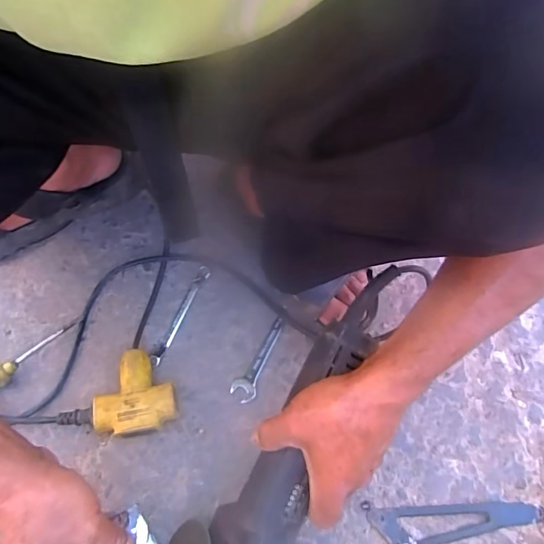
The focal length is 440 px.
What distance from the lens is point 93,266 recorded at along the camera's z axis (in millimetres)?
560

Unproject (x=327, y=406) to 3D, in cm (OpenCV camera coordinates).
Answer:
(4.1, 10.2, 32.4)

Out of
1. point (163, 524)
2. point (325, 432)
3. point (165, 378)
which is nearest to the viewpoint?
point (325, 432)

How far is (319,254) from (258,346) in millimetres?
169

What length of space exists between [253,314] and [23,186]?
292 mm

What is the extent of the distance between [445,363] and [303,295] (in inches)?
8.28

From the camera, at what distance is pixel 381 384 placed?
0.317 meters

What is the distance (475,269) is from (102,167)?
458 mm

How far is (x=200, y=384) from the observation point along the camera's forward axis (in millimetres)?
493

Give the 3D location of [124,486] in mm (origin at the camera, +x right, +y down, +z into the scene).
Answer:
(-153, 225, 447)

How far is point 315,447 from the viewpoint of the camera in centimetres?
32.6

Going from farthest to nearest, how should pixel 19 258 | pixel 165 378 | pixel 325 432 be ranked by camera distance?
1. pixel 19 258
2. pixel 165 378
3. pixel 325 432

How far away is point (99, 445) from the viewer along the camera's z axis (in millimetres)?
465

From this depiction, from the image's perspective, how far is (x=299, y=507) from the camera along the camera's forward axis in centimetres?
35.5

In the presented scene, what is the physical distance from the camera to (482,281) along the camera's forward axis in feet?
1.017

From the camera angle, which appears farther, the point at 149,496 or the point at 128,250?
the point at 128,250

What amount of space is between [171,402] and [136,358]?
0.066m

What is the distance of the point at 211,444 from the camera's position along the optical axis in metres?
0.465

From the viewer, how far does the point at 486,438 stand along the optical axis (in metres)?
0.476

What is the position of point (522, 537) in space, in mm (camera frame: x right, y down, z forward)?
(251, 268, 436)

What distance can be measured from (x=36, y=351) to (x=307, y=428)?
1.139 ft

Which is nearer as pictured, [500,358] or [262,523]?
[262,523]

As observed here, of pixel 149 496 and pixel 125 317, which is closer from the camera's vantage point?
pixel 149 496
